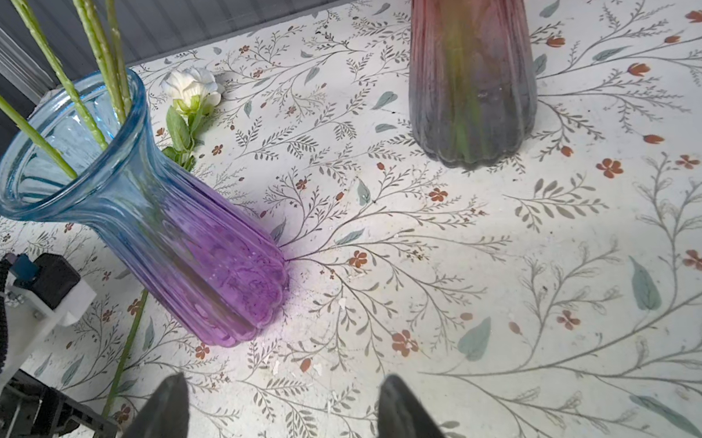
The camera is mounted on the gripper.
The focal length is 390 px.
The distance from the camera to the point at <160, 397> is 8 centimeters.
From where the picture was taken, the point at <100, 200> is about 18 centimeters away.
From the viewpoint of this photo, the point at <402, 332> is 32 centimeters away.
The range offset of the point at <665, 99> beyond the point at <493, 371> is 7 centimeters.
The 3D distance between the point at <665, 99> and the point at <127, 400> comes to 52 centimeters.
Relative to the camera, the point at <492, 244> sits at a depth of 34 centimeters.
